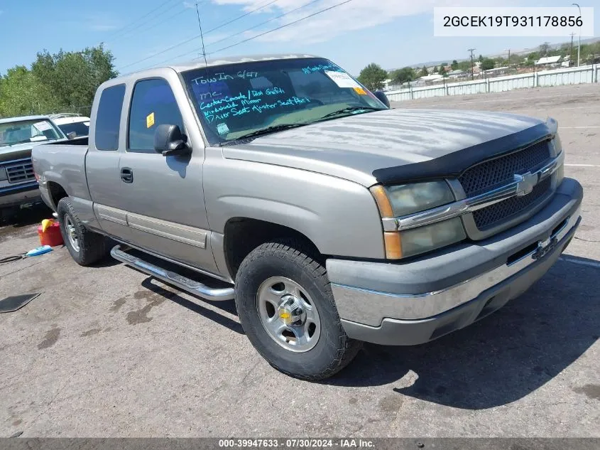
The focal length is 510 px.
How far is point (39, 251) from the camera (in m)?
7.102
